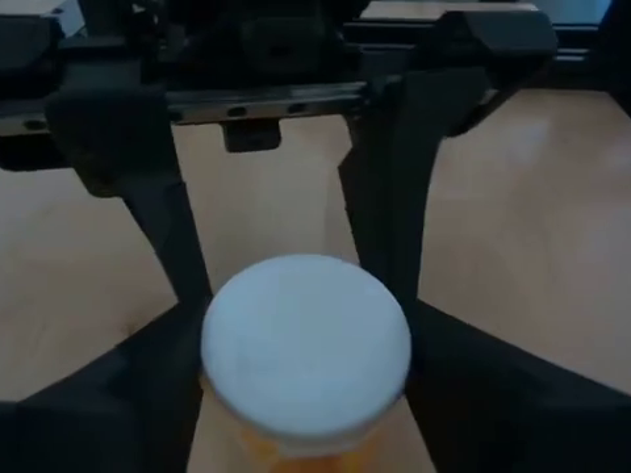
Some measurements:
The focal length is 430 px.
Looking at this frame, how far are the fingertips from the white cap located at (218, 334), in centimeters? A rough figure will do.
3
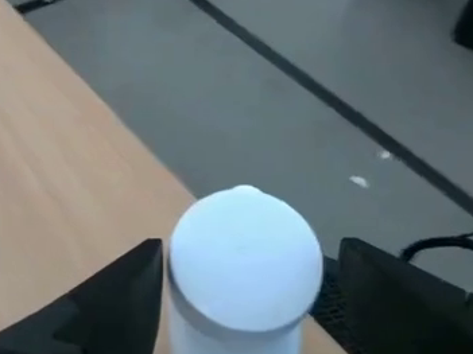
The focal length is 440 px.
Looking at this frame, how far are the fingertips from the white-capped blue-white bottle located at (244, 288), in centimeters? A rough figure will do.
1
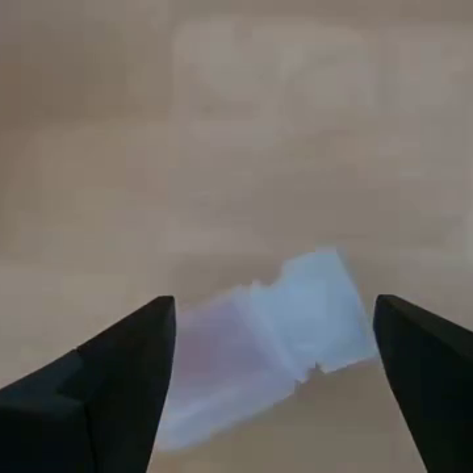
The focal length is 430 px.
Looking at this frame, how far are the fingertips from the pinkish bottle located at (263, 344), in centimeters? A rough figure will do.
3
